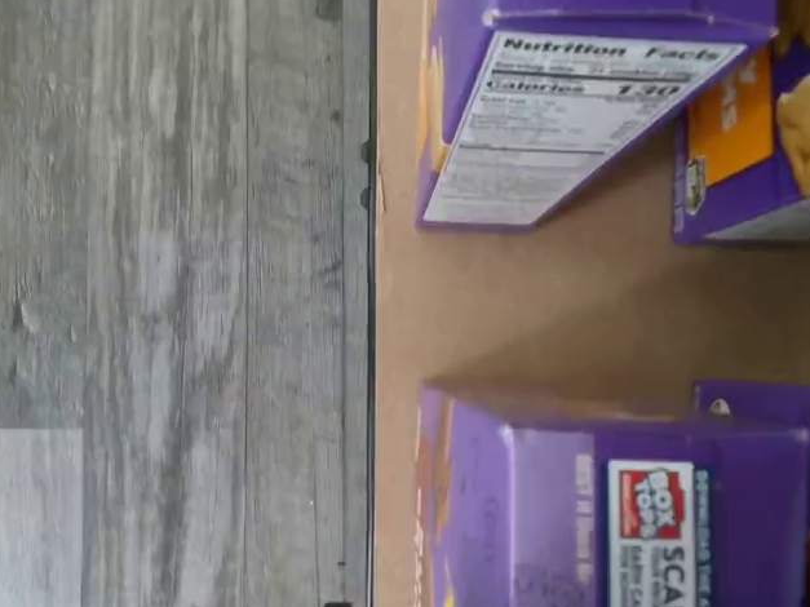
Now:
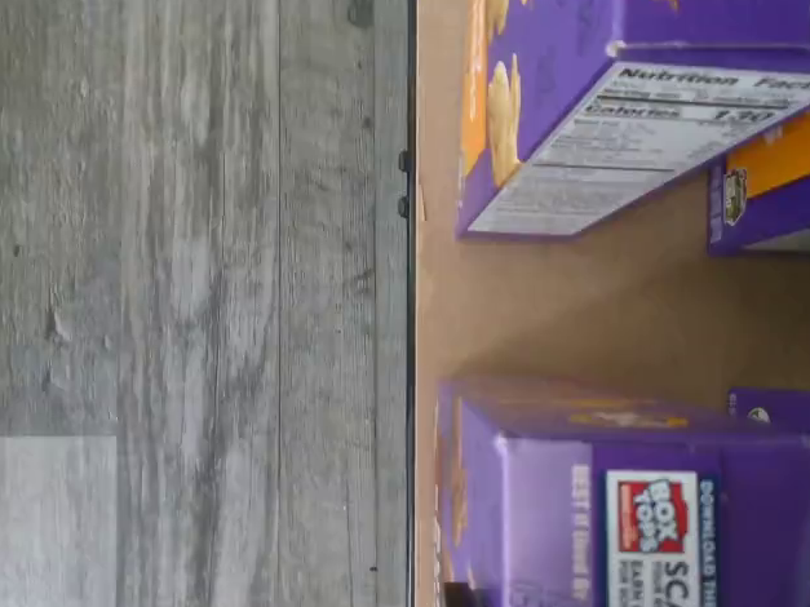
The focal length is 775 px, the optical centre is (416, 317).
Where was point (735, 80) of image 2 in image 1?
[623, 50]
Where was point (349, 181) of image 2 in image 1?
[317, 174]
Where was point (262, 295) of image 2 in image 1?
[230, 287]
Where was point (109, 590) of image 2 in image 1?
[74, 583]
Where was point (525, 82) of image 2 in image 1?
[446, 62]
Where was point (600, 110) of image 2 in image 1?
[501, 86]
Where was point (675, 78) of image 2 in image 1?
[561, 49]
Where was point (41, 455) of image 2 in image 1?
[8, 447]
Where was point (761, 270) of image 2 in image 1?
[724, 261]
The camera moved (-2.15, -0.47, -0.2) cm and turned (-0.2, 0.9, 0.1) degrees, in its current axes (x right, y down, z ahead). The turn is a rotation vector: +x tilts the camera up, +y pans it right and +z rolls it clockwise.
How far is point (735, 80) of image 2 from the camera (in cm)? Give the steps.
Same point in image 1: (623, 50)
Lens distortion: small
With the camera's turn undone = (623, 50) rotated by (0.2, -0.9, -0.1) degrees = (610, 48)
Parallax in x = 610 - 735 = -125 px
Pixels from centre = 610 - 416 = 194 px
Depth = (focal length · move right - pixels from centre · move ahead) / parallax = (775 · (-2.15) - 194 · (-0.2)) / (-125) = (-1666.25 - (-38.8)) / (-125) = -1627.45 / (-125) = 13.0 cm
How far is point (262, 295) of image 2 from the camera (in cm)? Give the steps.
Same point in image 1: (230, 287)
Lens distortion: small
With the camera's turn undone = (230, 287) rotated by (0.2, -0.9, -0.1) degrees = (217, 285)
Parallax in x = 217 - 262 = -45 px
Pixels from centre = 217 - 416 = -199 px
Depth = (focal length · move right - pixels from centre · move ahead) / parallax = (775 · (-2.15) - (-199) · (-0.2)) / (-45) = (-1666.25 - 39.8) / (-45) = -1706.05 / (-45) = 37.9 cm
